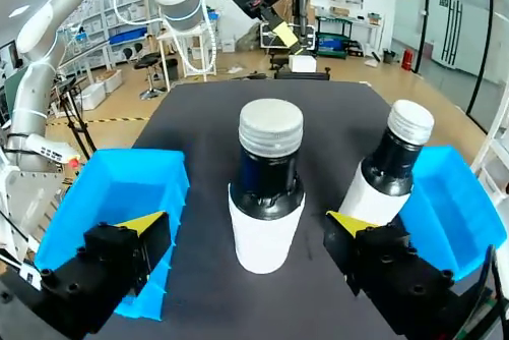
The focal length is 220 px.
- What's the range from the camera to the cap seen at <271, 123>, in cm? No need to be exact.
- 12 cm
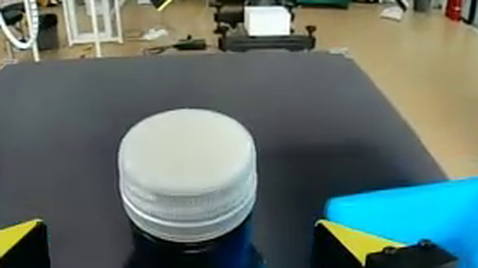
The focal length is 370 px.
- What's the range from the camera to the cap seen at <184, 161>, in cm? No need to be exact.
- 10 cm
